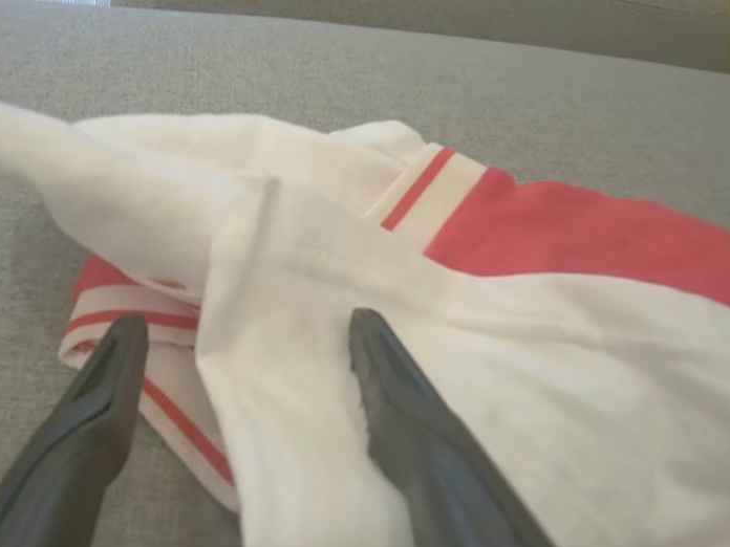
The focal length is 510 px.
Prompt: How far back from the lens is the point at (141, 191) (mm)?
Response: 94 millimeters.

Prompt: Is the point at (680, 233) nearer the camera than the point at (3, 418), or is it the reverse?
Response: The point at (3, 418).

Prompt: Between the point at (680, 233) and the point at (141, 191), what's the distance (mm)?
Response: 146 millimeters.

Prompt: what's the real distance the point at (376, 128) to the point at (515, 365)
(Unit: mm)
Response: 80 millimeters.

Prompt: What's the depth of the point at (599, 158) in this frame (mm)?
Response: 228 millimeters.

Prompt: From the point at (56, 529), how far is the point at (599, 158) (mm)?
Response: 228 millimeters.

